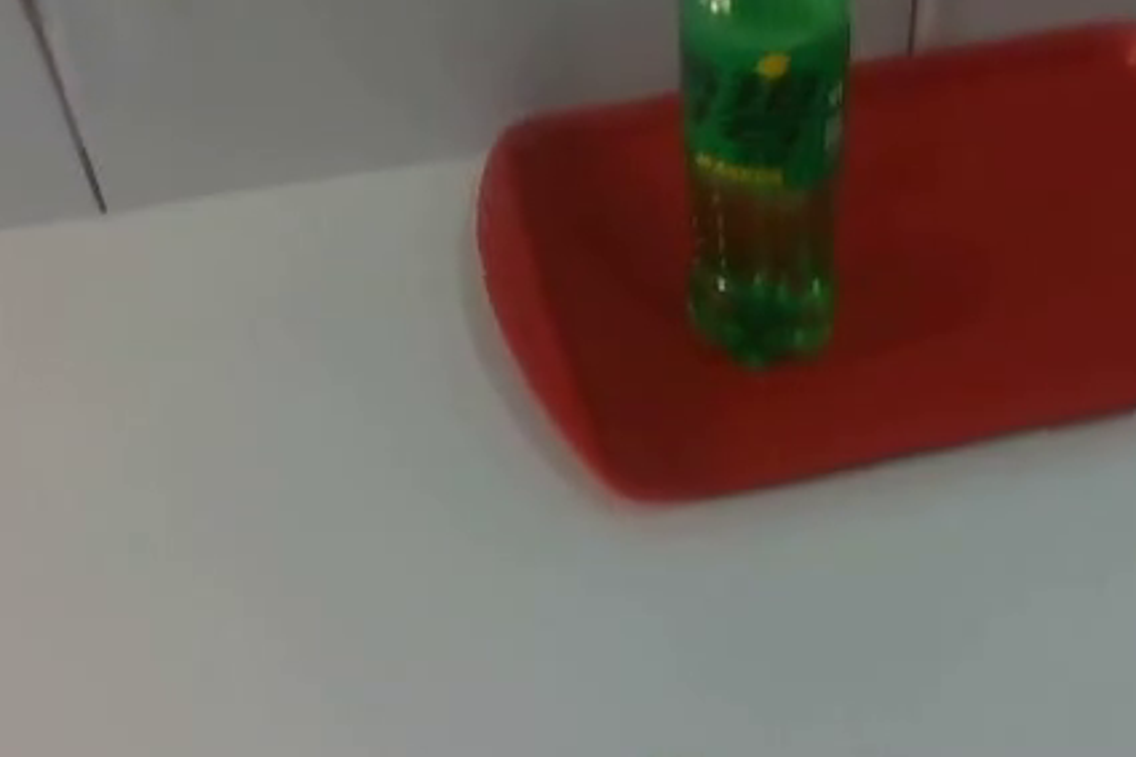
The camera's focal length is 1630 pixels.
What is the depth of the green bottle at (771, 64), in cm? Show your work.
Actual size ≈ 5.9 cm
Endpoints: (682, 64), (845, 64)
Apparent size = 845 - 682 = 163 px
Distance from the camera = focal length · actual size / apparent size = 1630 · 5.9 / 163 = 59.0 cm
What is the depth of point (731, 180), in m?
0.616
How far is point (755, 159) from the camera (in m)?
0.605
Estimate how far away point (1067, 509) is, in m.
0.639
